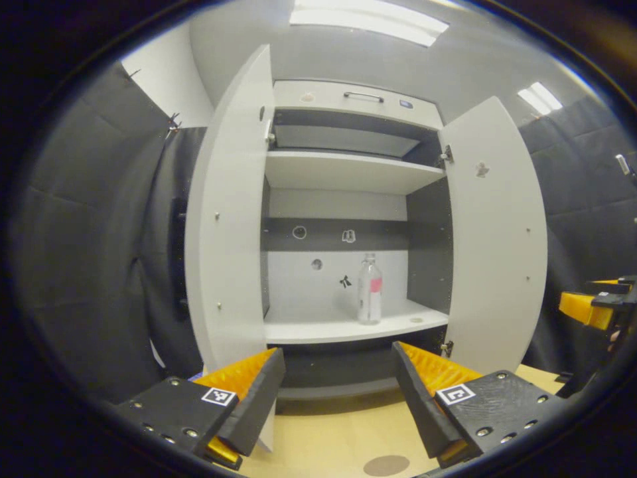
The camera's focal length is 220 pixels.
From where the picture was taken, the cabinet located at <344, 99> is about forty-nine centimetres away.
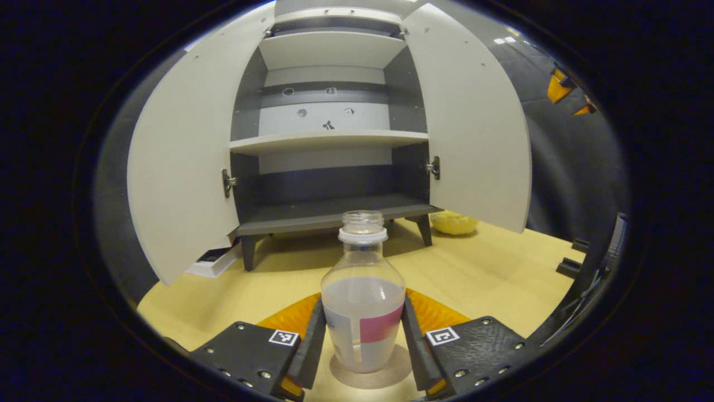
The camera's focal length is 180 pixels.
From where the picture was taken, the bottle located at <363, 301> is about nine centimetres away.
